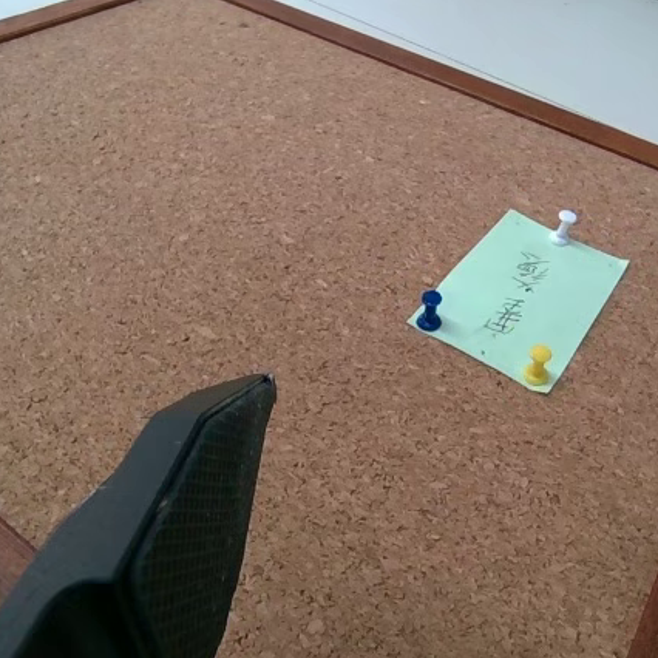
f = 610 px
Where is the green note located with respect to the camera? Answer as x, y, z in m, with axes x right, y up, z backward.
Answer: 0.035, 0.016, -0.209
